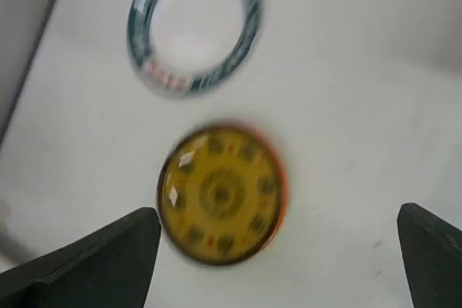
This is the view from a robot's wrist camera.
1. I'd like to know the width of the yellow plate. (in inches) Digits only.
5.7
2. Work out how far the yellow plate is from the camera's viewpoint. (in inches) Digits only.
17.7
